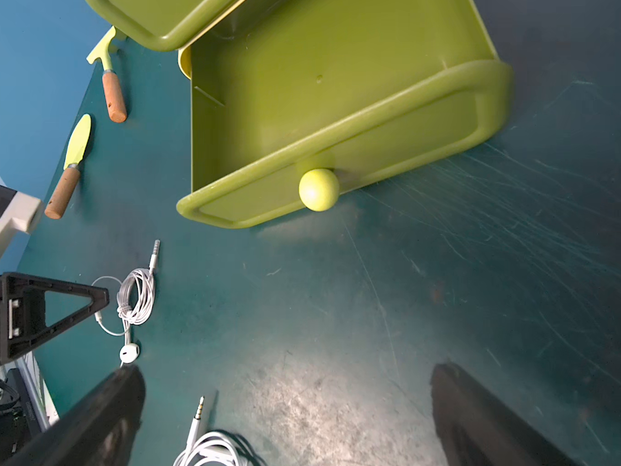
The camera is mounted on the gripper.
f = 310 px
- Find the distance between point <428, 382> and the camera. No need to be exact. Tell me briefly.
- The distance from the camera to point <428, 382> is 0.17 m.
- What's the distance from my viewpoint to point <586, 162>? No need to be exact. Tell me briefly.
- The range from the camera to point <586, 162> is 0.16 m.
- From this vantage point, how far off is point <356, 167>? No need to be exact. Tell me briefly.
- Point <356, 167> is at a depth of 0.18 m.
